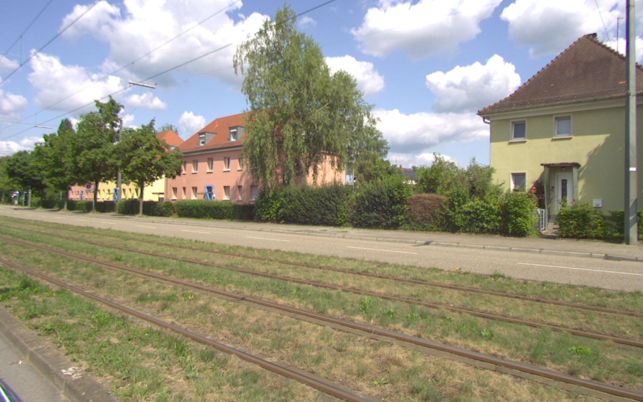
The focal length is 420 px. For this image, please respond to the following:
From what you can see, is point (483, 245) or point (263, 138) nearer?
point (483, 245)

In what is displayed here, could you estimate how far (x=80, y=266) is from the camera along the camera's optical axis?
35.7 ft

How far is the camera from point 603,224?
16638 mm

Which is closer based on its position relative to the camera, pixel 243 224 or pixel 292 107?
pixel 292 107

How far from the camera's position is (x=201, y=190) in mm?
44969

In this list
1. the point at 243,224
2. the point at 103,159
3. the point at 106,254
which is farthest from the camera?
the point at 103,159

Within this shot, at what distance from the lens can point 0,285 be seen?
8.16 meters

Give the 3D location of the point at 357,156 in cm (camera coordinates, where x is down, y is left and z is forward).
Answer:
(-341, -287, 3326)

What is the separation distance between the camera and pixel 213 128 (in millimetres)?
51278

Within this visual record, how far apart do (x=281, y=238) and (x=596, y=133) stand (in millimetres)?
16997

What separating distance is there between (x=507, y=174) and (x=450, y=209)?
4654 millimetres

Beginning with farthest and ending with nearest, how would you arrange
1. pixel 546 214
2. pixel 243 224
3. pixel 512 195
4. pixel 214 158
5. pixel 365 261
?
pixel 214 158
pixel 243 224
pixel 512 195
pixel 546 214
pixel 365 261

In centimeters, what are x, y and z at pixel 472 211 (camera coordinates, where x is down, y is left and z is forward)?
(49, -745, 2044)

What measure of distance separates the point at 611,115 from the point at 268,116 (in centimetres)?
2008

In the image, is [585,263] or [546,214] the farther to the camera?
[546,214]

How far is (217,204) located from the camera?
42.8 meters

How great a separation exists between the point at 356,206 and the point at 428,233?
17.3 ft

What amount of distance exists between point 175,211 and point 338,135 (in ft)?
59.4

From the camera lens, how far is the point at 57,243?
17804 mm

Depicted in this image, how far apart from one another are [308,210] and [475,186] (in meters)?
11.0

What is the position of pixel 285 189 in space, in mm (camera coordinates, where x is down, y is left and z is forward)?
(-894, 2707, 32309)

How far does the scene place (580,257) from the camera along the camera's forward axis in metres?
13.7

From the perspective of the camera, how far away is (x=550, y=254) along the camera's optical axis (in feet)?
48.4
